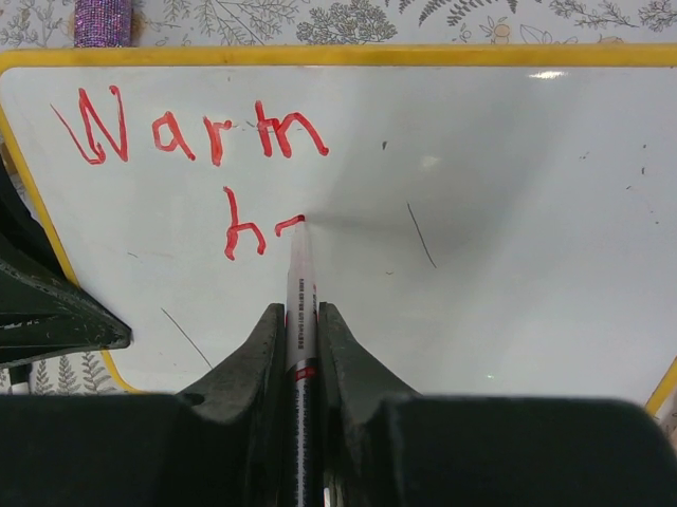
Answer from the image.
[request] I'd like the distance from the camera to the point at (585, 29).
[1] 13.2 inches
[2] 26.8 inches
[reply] 1
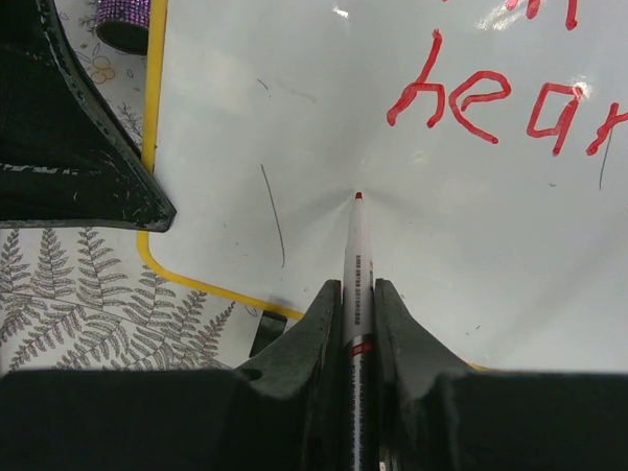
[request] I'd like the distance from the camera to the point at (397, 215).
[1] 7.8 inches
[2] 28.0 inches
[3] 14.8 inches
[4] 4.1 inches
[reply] 1
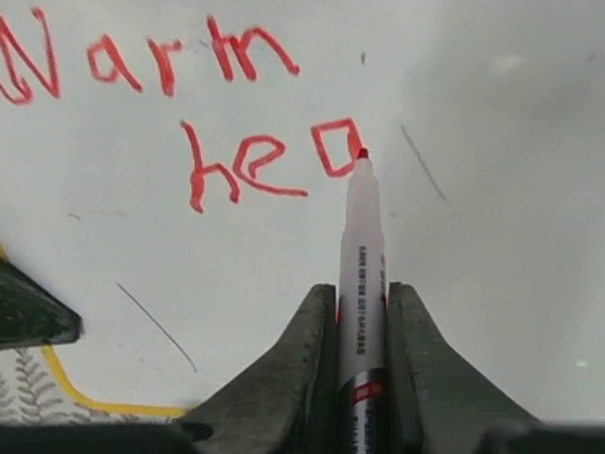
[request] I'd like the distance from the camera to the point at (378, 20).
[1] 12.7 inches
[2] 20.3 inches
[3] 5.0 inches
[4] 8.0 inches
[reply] 4
